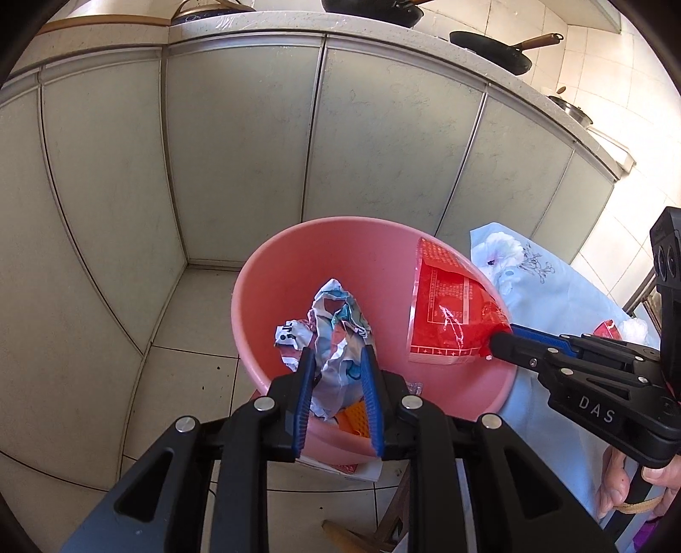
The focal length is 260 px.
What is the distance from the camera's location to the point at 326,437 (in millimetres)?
112

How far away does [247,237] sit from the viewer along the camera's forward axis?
0.725m

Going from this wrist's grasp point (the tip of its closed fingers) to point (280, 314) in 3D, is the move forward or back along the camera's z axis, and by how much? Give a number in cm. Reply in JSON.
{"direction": "forward", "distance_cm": 11.4}

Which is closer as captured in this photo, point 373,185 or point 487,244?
point 487,244

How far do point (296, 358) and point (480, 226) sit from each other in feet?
2.596

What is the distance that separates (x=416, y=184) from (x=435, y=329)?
58.2cm

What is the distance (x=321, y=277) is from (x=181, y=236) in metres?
0.643

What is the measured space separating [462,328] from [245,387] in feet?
1.867

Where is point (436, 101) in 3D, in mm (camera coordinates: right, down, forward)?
(227, -437, 465)

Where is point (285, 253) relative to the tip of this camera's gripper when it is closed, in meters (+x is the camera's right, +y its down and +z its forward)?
(-0.047, -0.067, 0.100)

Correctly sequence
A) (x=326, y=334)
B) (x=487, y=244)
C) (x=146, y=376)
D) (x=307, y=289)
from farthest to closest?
(x=146, y=376) → (x=487, y=244) → (x=307, y=289) → (x=326, y=334)

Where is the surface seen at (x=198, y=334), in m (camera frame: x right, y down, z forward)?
(-0.386, 0.126, 0.644)

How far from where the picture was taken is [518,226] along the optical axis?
72.4 cm

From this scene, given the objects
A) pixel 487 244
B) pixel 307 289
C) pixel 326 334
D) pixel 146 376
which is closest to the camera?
pixel 326 334

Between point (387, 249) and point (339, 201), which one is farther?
point (339, 201)

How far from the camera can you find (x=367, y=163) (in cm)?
58.9

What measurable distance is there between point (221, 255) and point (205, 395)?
0.430 metres

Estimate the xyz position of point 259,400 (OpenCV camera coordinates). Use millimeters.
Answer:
(-26, 38, 80)

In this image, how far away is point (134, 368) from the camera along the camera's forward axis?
47.9 cm

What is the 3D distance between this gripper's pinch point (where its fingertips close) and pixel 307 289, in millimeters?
154

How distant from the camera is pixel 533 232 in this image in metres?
0.739

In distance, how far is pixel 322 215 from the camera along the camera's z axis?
69.0cm

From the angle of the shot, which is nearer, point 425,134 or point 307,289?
point 307,289

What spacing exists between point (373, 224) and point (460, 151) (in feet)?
1.630

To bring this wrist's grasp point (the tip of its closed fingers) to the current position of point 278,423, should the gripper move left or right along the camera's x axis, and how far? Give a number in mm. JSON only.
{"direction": "left", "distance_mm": 19}

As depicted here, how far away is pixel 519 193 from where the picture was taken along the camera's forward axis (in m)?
0.632

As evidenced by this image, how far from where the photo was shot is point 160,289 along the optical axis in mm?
613
